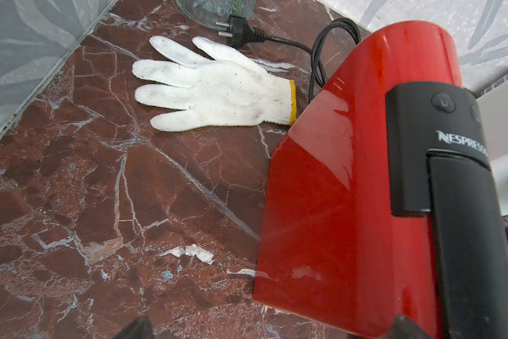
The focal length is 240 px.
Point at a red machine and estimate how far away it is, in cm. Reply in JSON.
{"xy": [383, 241], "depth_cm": 11.5}
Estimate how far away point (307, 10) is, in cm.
42.5
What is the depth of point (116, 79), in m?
0.286
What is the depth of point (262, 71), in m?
0.344
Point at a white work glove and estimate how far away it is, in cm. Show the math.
Position in the image: (224, 91)
Opposite edges: (211, 41), (216, 125)
Apparent size = sqrt((216 - 211)^2 + (125 - 41)^2) = 84 px
Real size: about 11.8 cm
Depth = focal length * real size / apparent size = 240 * 11.8 / 84 = 33.7 cm
